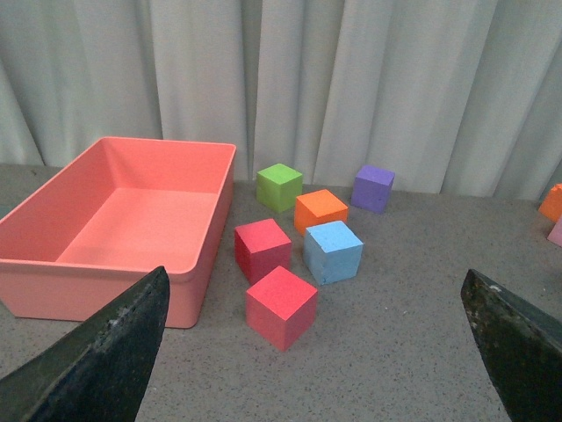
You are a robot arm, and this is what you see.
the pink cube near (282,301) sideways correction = Left 8mm
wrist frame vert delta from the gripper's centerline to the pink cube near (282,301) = Down 206mm
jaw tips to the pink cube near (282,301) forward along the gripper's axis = 208mm
